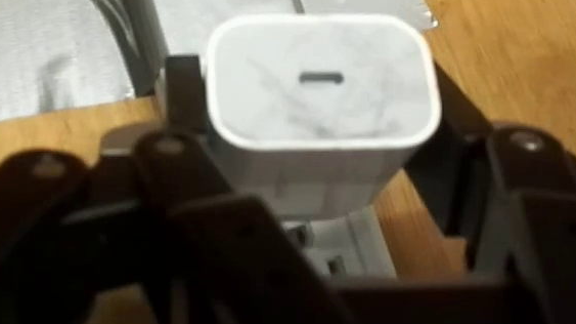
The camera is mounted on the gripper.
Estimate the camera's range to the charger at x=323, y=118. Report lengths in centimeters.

It's about 14.0 cm away.

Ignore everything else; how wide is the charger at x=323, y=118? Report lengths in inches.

Maybe 1.7 in.

